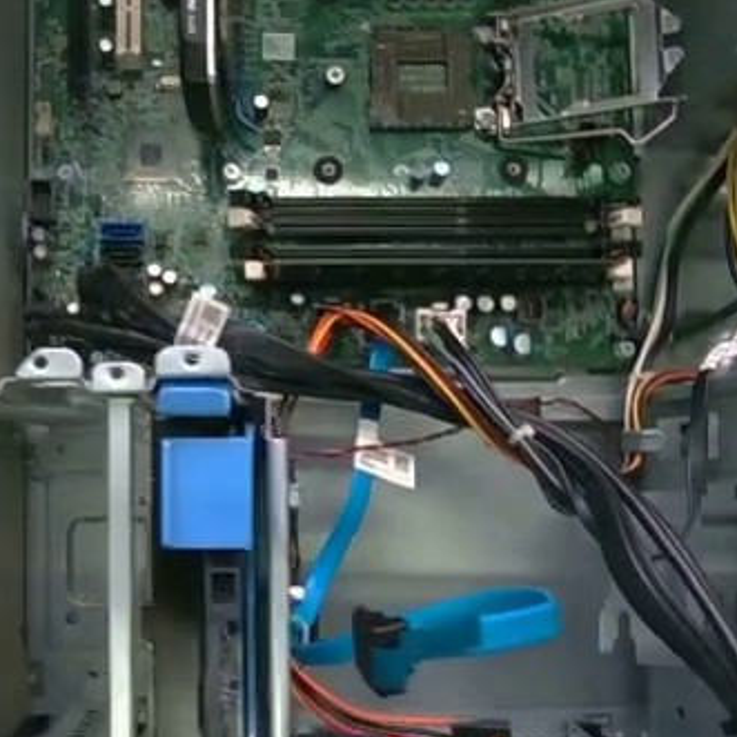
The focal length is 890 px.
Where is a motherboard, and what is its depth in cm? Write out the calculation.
Position in the image: (386, 103)
Edge pixels: (31, 124), (652, 133)
Size in pixels = sqrt((652 - 31)**2 + (133 - 124)**2) = 621 px
True size ~ 24.4 cm
Depth = focal length * true size / size in pixels = 890 * 24.4 / 621 = 35.0 cm
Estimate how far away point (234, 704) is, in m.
0.214
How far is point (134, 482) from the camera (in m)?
0.217
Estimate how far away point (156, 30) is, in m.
0.354
